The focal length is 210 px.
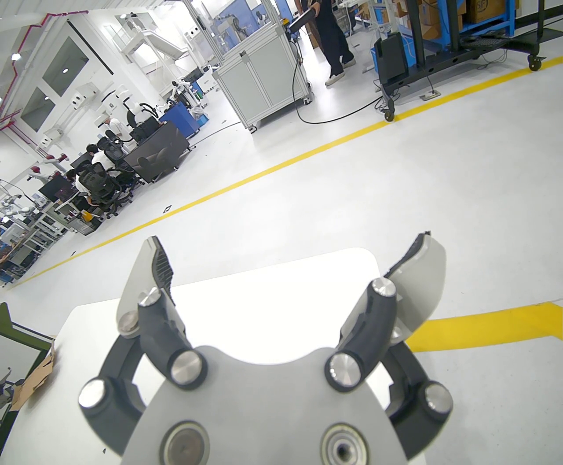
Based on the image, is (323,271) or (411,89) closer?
(323,271)

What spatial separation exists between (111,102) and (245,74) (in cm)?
167.8

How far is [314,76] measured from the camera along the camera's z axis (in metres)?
3.248

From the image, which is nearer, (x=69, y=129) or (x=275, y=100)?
(x=275, y=100)

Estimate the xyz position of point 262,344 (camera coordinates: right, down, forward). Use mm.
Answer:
(-22, 179, 306)

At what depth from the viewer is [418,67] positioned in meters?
1.518

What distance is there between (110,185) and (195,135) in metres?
1.618

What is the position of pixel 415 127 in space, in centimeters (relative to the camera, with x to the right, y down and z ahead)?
(94.0, -65.0, 135.9)

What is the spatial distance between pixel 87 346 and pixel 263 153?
78.69 inches

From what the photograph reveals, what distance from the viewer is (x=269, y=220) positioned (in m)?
1.422

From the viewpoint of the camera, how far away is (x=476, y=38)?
1314 millimetres

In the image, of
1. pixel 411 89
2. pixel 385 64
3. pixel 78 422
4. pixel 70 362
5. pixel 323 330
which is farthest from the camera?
pixel 411 89

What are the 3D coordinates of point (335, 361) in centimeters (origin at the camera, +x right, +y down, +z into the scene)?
(1.6, 3.8, 5.6)

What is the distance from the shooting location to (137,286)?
8.4 centimetres

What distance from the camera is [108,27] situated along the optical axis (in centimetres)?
452.9

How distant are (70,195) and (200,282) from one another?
363.1 centimetres

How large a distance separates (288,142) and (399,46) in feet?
3.728

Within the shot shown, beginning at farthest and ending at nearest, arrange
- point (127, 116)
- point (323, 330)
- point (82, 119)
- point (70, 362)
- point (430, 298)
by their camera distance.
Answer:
point (82, 119) → point (127, 116) → point (70, 362) → point (323, 330) → point (430, 298)

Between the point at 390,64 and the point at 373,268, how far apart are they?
185.5 centimetres

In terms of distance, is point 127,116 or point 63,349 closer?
point 63,349

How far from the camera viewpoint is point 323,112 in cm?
221.8

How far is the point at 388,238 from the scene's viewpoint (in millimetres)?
946

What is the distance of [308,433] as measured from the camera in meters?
0.044
